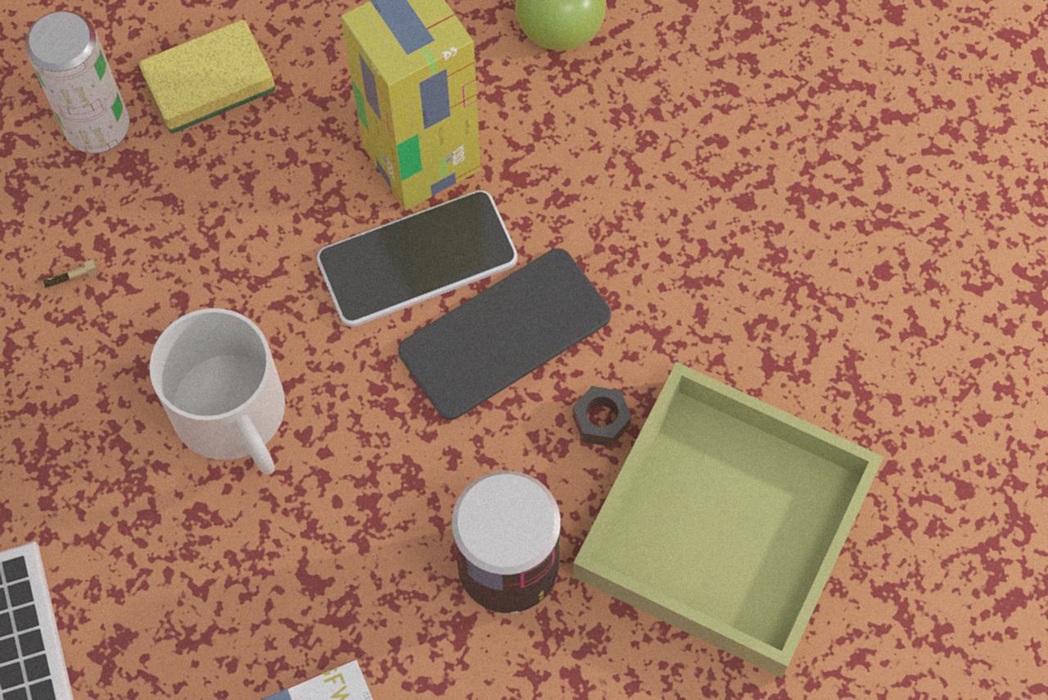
From where this photo was taken, how far away is the box seen at x=414, y=94?
Approximately 1.36 meters.
Guess how far the bolt seen at x=73, y=274 is from the lens.
Approximately 1.47 meters.
Say the depth of the spot at x=517, y=565.
Approximately 1.28 meters.
is the can seen at x=507, y=541 closer than 0.6 meters to the camera
No.
